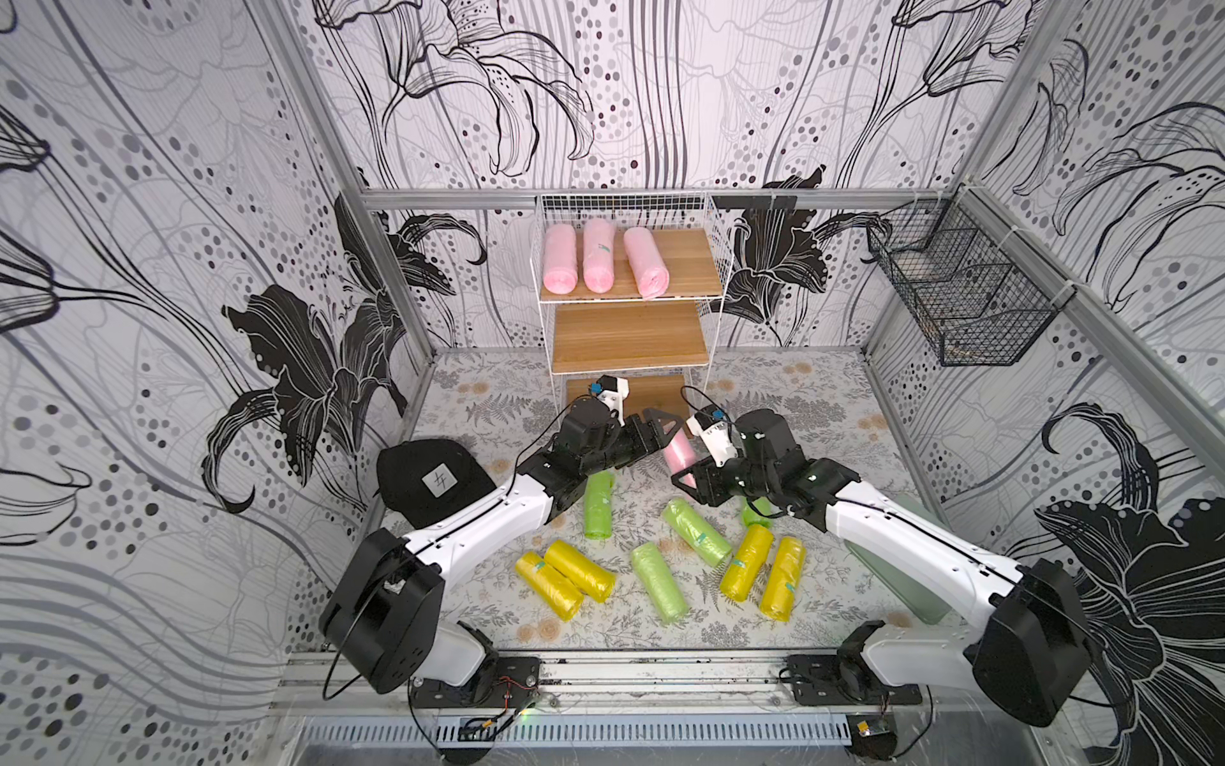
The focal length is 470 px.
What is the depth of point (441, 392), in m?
1.150
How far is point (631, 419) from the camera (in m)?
0.710
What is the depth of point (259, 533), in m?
0.716
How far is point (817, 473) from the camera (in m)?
0.593
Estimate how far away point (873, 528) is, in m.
0.516
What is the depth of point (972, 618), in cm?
44.5
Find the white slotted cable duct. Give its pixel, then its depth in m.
(572, 729), 0.716 m
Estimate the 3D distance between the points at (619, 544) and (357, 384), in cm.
62.7
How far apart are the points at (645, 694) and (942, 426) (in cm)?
81.2
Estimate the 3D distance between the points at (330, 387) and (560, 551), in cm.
53.1
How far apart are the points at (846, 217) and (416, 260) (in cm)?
95.5
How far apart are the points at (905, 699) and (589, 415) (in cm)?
67.0
